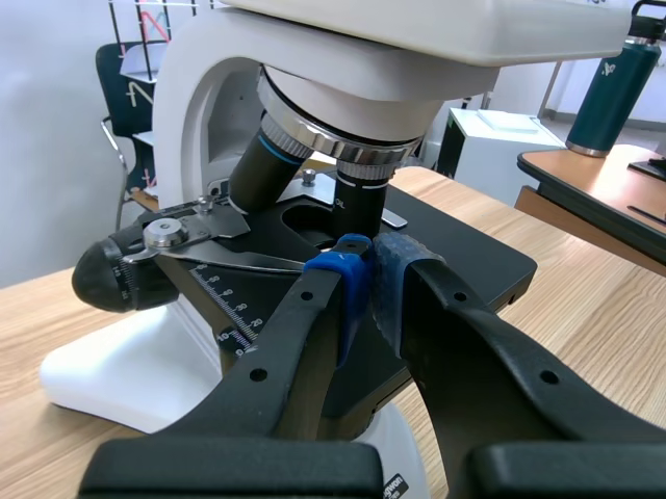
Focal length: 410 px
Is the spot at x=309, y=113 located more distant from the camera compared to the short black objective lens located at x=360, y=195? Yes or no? no
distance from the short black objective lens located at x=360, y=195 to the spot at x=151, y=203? around 43 inches
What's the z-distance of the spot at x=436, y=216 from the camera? around 9 inches
